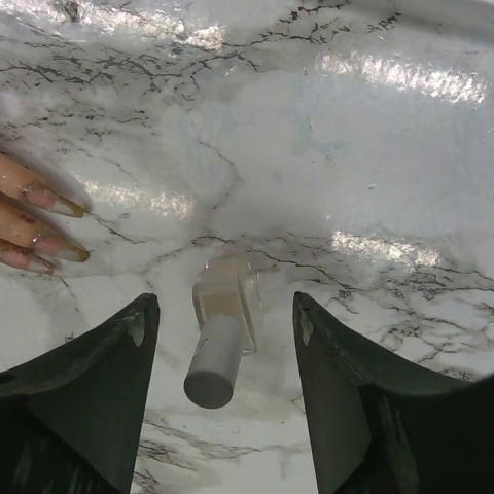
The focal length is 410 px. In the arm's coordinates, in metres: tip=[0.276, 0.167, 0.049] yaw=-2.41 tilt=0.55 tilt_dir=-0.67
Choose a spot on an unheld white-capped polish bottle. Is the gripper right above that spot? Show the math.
Unheld white-capped polish bottle: pixel (215, 360)
Where the gripper would land: (223, 302)
Gap right in the image ≈ 0.001 m
Gap up in the image ≈ -0.006 m
Image right, in the arm's axes = (cos(yaw), sin(yaw)) = (cos(-2.41), sin(-2.41)) = (-0.744, -0.668)
Image up, in the arm's axes = (-sin(yaw), cos(yaw)) = (0.668, -0.744)
Move = gap right · image right + gap up · image up = 0.001 · (-0.744, -0.668) + (-0.006) · (0.668, -0.744) = (-0.005, 0.004) m
New position = tip + move = (0.276, 0.167) + (-0.005, 0.004) = (0.271, 0.171) m
Distance to move = √((-0.005)² + 0.004²) = 0.006 m
Lined up (within 0.02 m)? 0.006 < 0.02, so yes
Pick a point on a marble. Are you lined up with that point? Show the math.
Marble: pixel (372, 153)
Where the gripper would land: (223, 302)
Gap right in the image ≈ 0.055 m
Gap up in the image ≈ 0.050 m
Image right, in the arm's axes = (cos(yaw), sin(yaw)) = (cos(-2.41), sin(-2.41)) = (-0.744, -0.668)
Image up, in the arm's axes = (-sin(yaw), cos(yaw)) = (0.668, -0.744)
Move = gap right · image right + gap up · image up = 0.055 · (-0.744, -0.668) + 0.050 · (0.668, -0.744) = (-0.008, -0.074) m
New position = tip + move = (0.276, 0.167) + (-0.008, -0.074) = (0.268, 0.093) m
Distance to move = √((-0.008)² + (-0.074)²) = 0.074 m
Lined up (within 0.02 m)? 0.074 ≥ 0.02, so no
